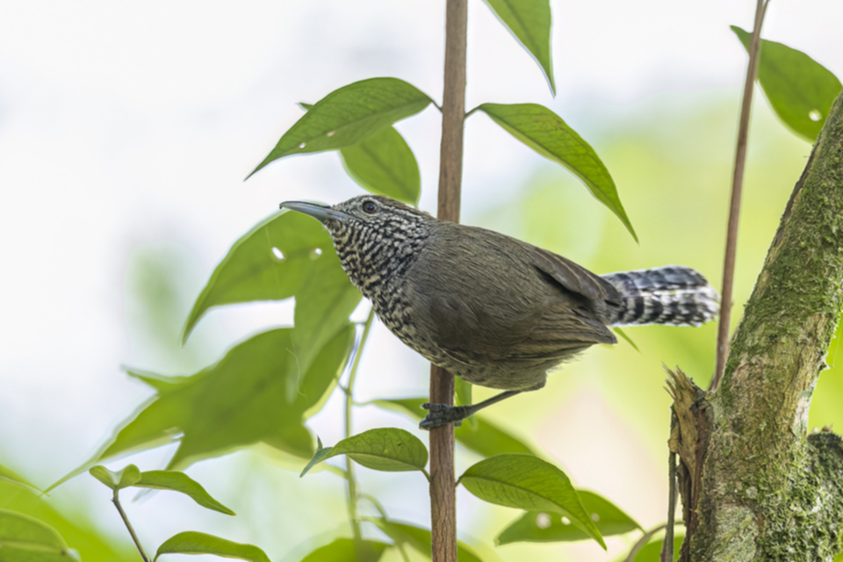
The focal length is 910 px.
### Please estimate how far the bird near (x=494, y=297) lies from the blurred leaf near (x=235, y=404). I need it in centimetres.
9.5

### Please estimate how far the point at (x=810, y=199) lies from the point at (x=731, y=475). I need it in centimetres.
8.1

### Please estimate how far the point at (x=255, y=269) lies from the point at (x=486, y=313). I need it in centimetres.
7.8

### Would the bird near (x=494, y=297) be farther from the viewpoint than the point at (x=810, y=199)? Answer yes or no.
yes

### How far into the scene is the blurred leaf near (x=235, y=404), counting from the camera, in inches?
12.1

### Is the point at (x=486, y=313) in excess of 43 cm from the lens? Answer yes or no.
no

